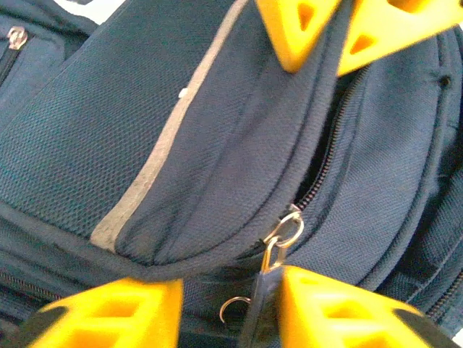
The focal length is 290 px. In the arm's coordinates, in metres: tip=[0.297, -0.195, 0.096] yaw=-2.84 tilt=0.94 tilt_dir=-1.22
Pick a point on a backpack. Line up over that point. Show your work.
Backpack: pixel (348, 159)
Spot straight below the gripper: (229, 280)
Offset right in the image ~ 0.043 m
Offset up in the image ~ 0.039 m
Image right, in the arm's axes = (cos(yaw), sin(yaw)) = (cos(-2.84), sin(-2.84)) = (-0.955, -0.297)
Image up, in the arm's axes = (-sin(yaw), cos(yaw)) = (0.297, -0.955)
Move = offset right * image right + offset up * image up = 0.043 * (-0.955, -0.297) + 0.039 * (0.297, -0.955) = (-0.029, -0.050) m
Goal = tip + move = (0.297, -0.195) + (-0.029, -0.050) = (0.268, -0.245) m
Distance to move = sqrt((-0.029)**2 + (-0.050)**2) = 0.058 m
Lined up to begin with (within 0.02 m)? 0.058 >= 0.02, so no
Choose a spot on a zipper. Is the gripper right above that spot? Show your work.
Zipper: pixel (17, 35)
Spot straight below the gripper: (229, 280)
Offset right in the image ~ -0.136 m
Offset up in the image ~ 0.149 m
Image right, in the arm's axes = (cos(yaw), sin(yaw)) = (cos(-2.84), sin(-2.84)) = (-0.955, -0.297)
Image up, in the arm's axes = (-sin(yaw), cos(yaw)) = (0.297, -0.955)
Move = offset right * image right + offset up * image up = -0.136 * (-0.955, -0.297) + 0.149 * (0.297, -0.955) = (0.174, -0.102) m
Goal = tip + move = (0.297, -0.195) + (0.174, -0.102) = (0.471, -0.297) m
Distance to move = sqrt(0.174**2 + (-0.102)**2) = 0.202 m
Lined up (within 0.02 m)? 0.202 >= 0.02, so no
